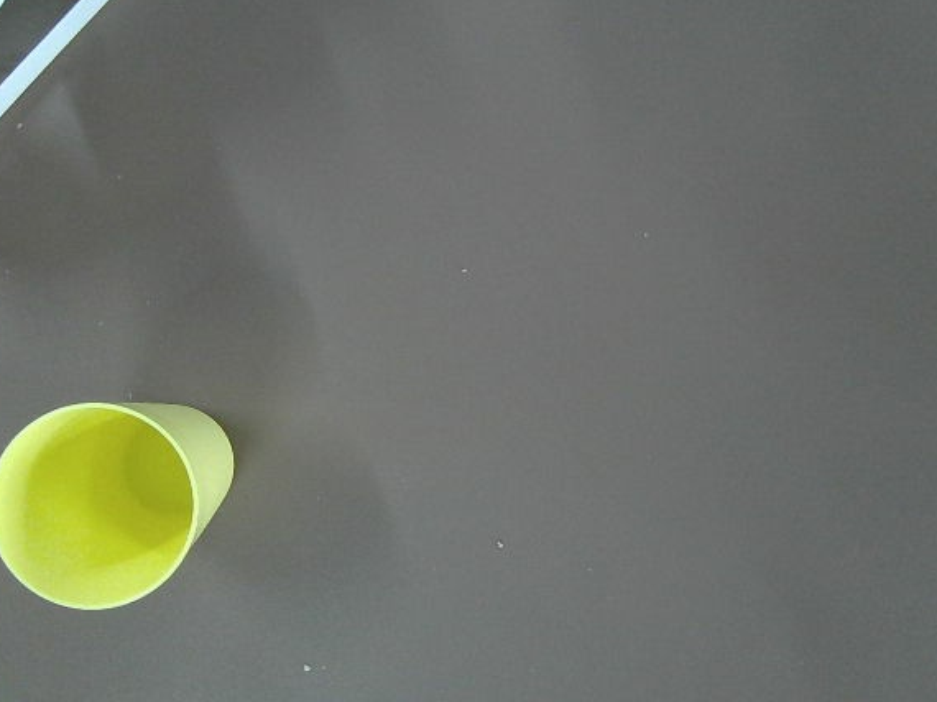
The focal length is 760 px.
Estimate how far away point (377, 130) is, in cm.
36.0
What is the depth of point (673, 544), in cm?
36.7
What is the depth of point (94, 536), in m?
0.311
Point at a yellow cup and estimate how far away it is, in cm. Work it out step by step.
Position in the image: (104, 489)
Edge pixels: (110, 403), (110, 607)
Span in pixels = 607 − 403 = 204 px
Actual span ≈ 8.1 cm
Distance = focal length × actual span ÷ span in pixels = 760 × 8.1 ÷ 204 = 30.2 cm
